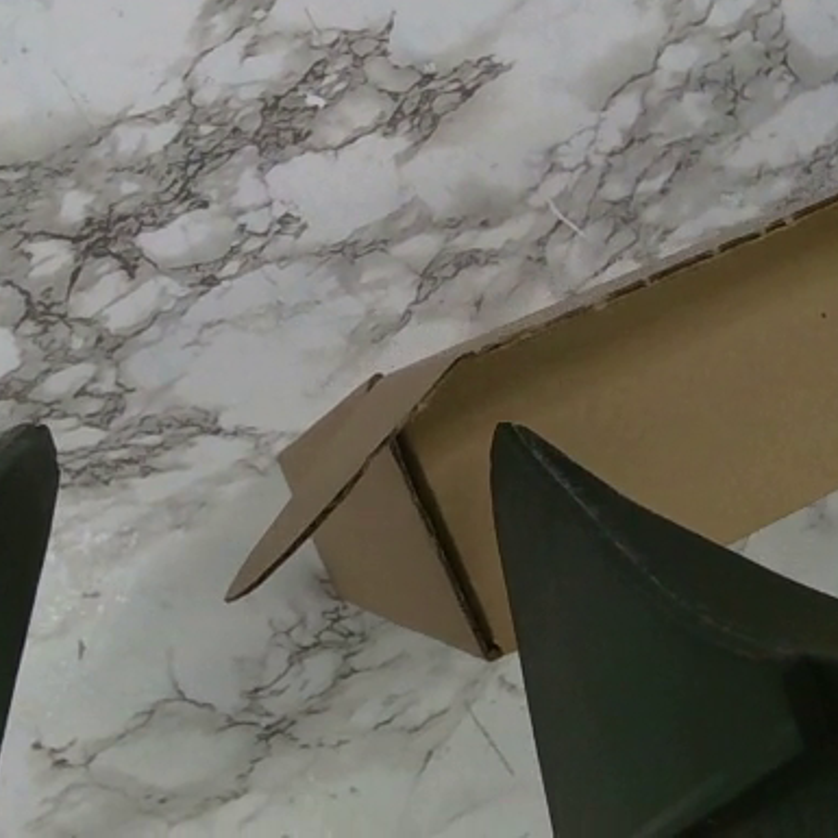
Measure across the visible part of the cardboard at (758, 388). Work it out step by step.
Actual span ≈ 6.0 cm
Opposite edges: (701, 248), (806, 504)
Span in the image = sqrt((806 - 701)^2 + (504 - 248)^2) = 277 px
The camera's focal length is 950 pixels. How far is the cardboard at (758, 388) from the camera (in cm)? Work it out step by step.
Distance from the camera = focal length * actual span / span in the image = 950 * 6.0 / 277 = 20.6 cm
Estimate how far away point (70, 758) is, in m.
0.336
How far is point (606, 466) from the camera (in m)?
0.197
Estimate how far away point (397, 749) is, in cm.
35.0
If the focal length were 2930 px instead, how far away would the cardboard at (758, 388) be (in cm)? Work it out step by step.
Distance from the camera = focal length * actual span / span in the image = 2930 * 6.0 / 277 = 63.5 cm
